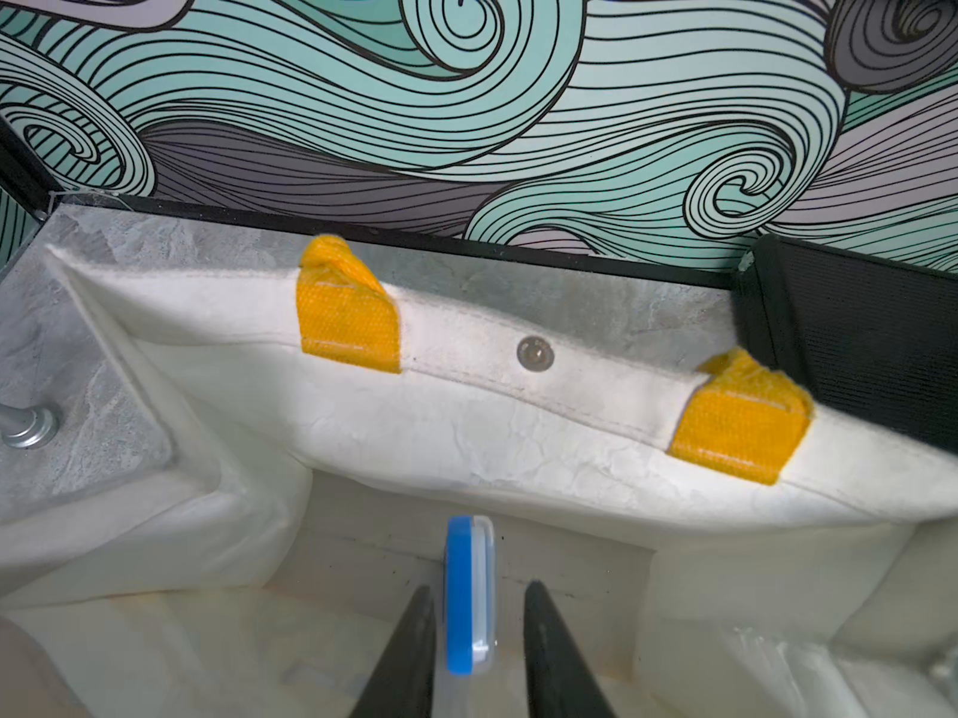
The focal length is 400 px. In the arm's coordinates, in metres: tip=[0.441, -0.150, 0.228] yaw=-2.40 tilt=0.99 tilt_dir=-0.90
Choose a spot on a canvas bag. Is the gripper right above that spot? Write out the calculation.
Canvas bag: at (473, 428)
Spot straight below the gripper: (448, 607)
Error right in the image ~ 0.002 m
Error up in the image ~ 0.056 m
Image right, in the arm's axes = (cos(yaw), sin(yaw)) = (cos(-2.40), sin(-2.40)) = (-0.737, -0.675)
Image up, in the arm's axes = (-sin(yaw), cos(yaw)) = (0.675, -0.737)
Move = error right * image right + error up * image up = 0.002 * (-0.737, -0.675) + 0.056 * (0.675, -0.737) = (0.036, -0.043) m
Goal = tip + move = (0.441, -0.150) + (0.036, -0.043) = (0.477, -0.193) m
Distance to move = sqrt(0.036**2 + (-0.043)**2) = 0.056 m
Lined up (within 0.02 m)? 0.056 >= 0.02, so no
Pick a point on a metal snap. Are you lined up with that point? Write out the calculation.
Metal snap: at (534, 355)
Spot straight below the gripper: (448, 607)
Error right in the image ~ 0.020 m
Error up in the image ~ 0.070 m
Image right, in the arm's axes = (cos(yaw), sin(yaw)) = (cos(-2.40), sin(-2.40)) = (-0.737, -0.675)
Image up, in the arm's axes = (-sin(yaw), cos(yaw)) = (0.675, -0.737)
Move = error right * image right + error up * image up = 0.020 * (-0.737, -0.675) + 0.070 * (0.675, -0.737) = (0.033, -0.065) m
Goal = tip + move = (0.441, -0.150) + (0.033, -0.065) = (0.474, -0.215) m
Distance to move = sqrt(0.033**2 + (-0.065)**2) = 0.073 m
Lined up (within 0.02 m)? 0.073 >= 0.02, so no
